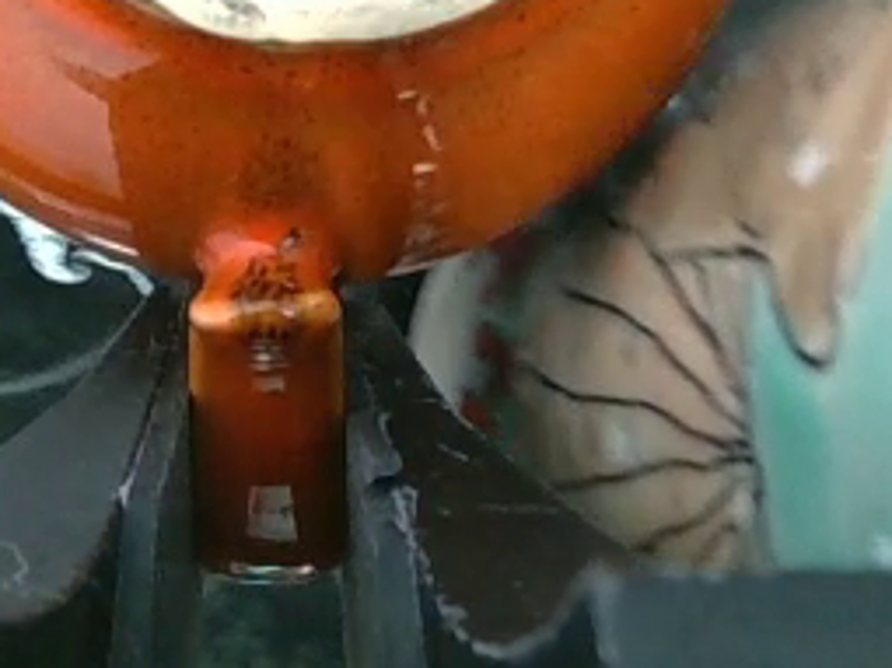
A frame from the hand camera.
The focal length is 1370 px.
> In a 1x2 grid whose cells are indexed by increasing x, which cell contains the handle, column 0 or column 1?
column 0
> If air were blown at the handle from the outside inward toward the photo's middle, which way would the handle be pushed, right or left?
right
